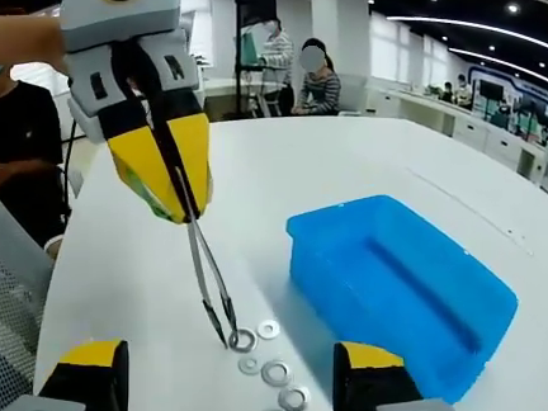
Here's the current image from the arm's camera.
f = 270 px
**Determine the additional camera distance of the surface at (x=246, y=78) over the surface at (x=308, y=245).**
~71.9 inches

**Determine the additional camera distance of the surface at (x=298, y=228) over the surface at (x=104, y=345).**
~4.6 inches

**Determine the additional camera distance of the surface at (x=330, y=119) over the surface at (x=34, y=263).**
~25.7 inches

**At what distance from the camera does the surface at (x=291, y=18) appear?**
~151.5 inches

